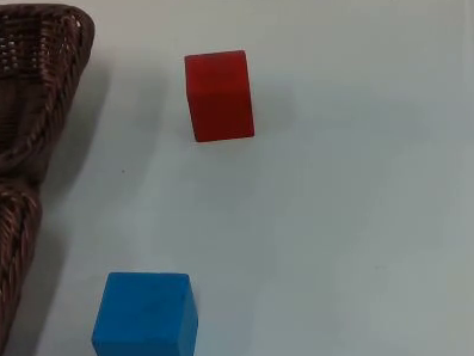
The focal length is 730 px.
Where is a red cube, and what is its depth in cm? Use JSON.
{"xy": [220, 94], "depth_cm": 55.0}
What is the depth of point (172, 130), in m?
0.59
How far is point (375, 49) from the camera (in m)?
0.66
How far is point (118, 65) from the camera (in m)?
0.66
